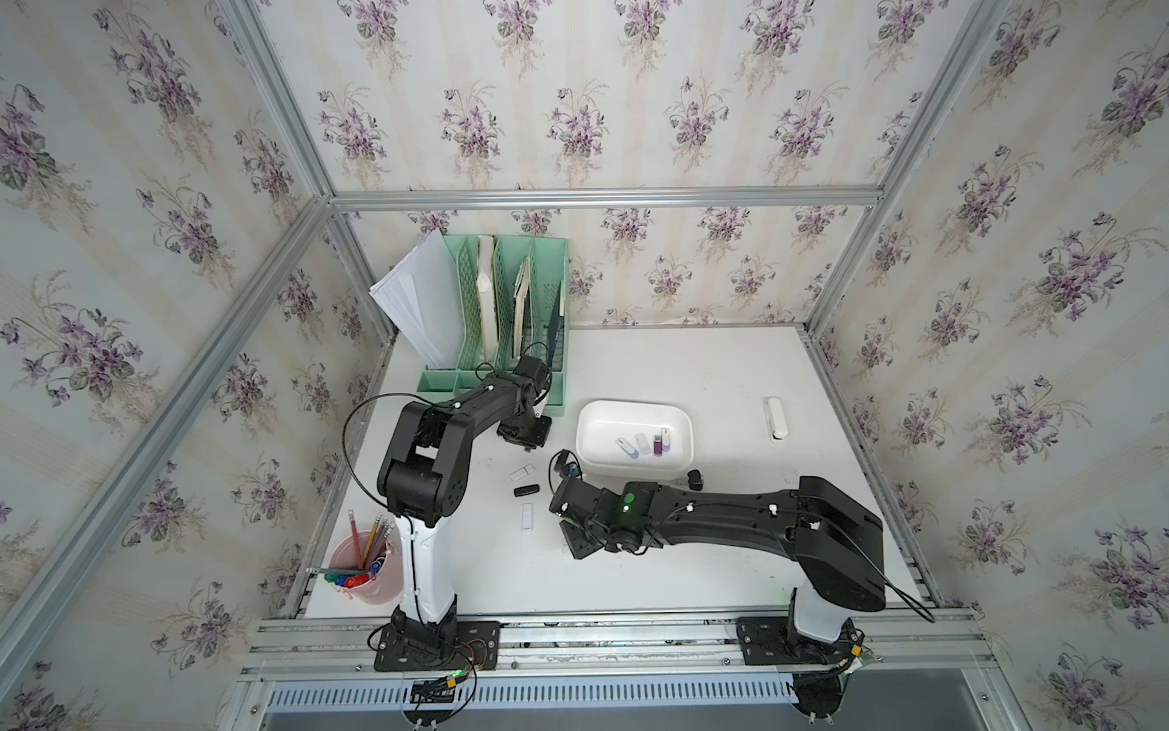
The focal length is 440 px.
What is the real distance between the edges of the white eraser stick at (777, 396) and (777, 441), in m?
0.111
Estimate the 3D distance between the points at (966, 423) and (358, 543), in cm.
109.1
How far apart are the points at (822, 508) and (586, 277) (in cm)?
82.0
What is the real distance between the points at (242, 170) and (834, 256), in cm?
124.4
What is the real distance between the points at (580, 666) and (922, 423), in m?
0.806
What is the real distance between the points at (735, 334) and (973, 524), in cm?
64.9
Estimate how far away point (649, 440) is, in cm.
100.1
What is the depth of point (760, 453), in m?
1.006
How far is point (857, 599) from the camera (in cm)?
45.2
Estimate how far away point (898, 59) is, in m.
0.801
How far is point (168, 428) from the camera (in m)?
0.571
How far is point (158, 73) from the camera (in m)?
0.600
